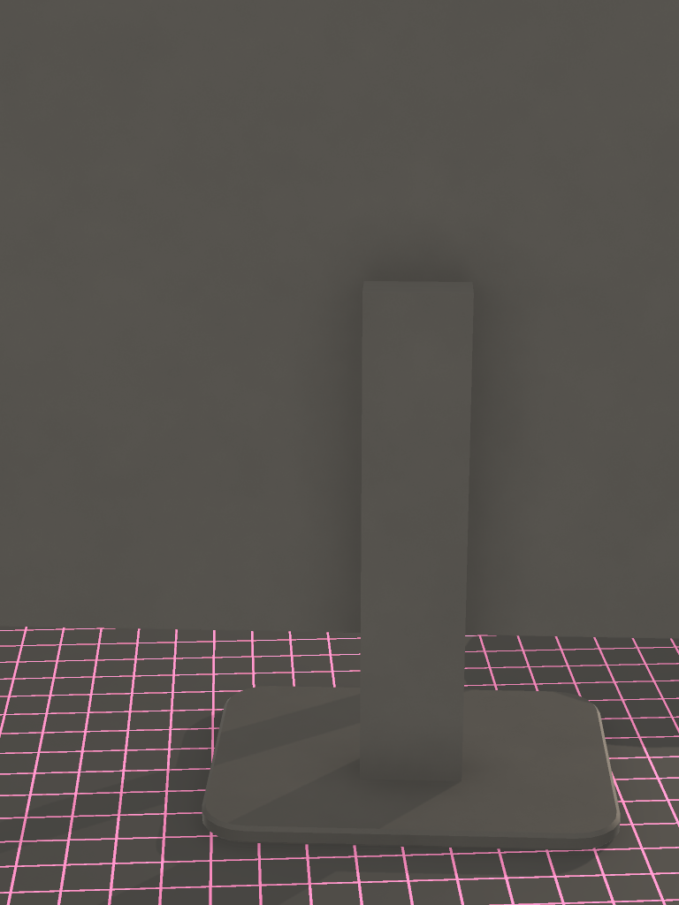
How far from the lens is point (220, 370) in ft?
3.203

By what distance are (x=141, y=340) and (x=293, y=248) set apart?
9.3 centimetres

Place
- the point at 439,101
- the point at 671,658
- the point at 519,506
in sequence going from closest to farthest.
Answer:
the point at 439,101, the point at 519,506, the point at 671,658

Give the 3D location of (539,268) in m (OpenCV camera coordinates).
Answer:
(0.101, -0.093, 0.952)

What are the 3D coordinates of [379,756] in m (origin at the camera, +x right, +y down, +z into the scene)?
(0.022, 0.163, 1.013)

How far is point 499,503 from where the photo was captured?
0.993 meters

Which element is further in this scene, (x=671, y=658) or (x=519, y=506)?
(x=671, y=658)

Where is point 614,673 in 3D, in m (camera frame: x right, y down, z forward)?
(0.171, 0.137, 1.168)

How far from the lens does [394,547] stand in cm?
97.5

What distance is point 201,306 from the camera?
3.168 ft

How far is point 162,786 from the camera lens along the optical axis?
103.1 cm

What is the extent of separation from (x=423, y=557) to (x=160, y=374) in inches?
6.56

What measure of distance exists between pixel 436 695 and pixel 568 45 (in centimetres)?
34.3

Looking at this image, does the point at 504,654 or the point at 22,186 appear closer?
the point at 22,186

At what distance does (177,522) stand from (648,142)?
0.315 m

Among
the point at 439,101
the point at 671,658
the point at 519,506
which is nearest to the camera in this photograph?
the point at 439,101

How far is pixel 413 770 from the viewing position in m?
1.015

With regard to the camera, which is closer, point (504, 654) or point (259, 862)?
point (259, 862)

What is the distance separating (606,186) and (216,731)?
0.391m

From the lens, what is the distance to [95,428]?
98.9cm

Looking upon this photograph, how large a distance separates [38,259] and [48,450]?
103 millimetres

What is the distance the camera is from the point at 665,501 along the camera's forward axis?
98.9 centimetres

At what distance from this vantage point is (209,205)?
37.36 inches
